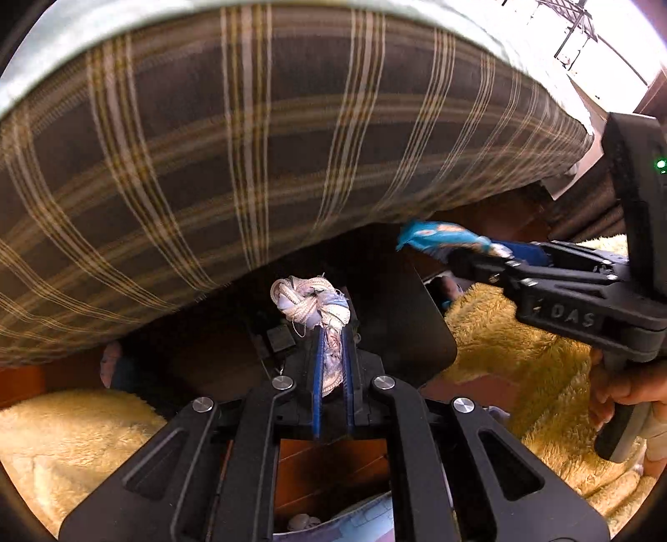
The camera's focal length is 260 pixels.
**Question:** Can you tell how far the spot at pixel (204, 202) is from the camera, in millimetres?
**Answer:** around 84 mm

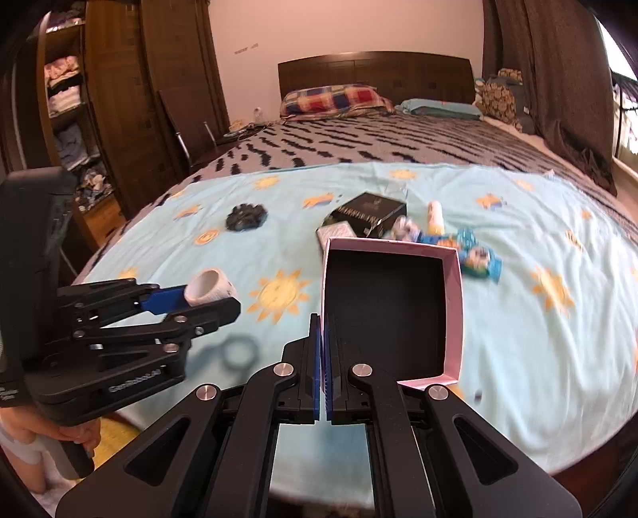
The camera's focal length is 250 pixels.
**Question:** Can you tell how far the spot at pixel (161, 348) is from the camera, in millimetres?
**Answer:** around 92 mm

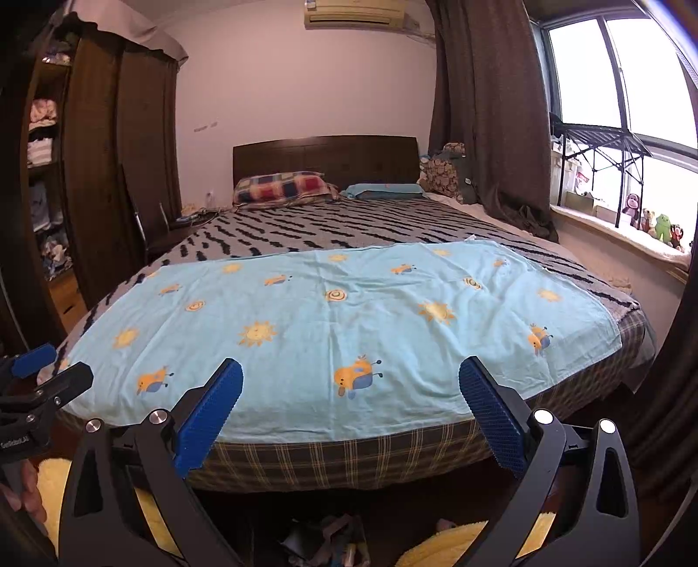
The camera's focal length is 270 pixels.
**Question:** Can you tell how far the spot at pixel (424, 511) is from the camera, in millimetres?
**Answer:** around 459 mm

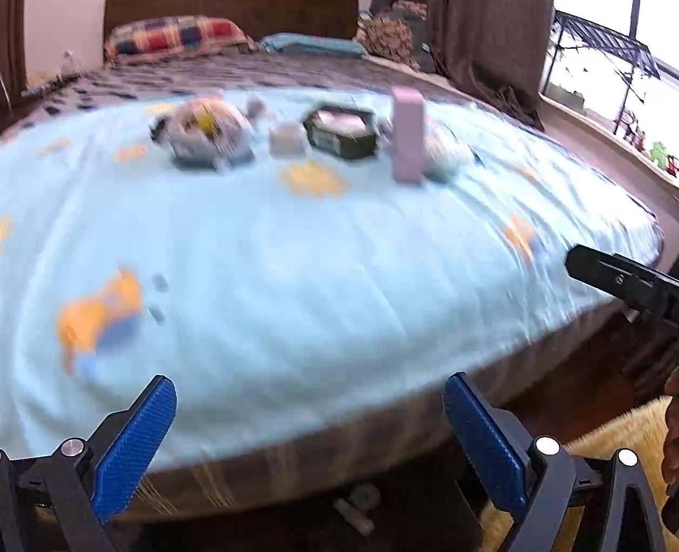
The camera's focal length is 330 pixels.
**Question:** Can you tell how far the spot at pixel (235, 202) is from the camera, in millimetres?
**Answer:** around 217 mm

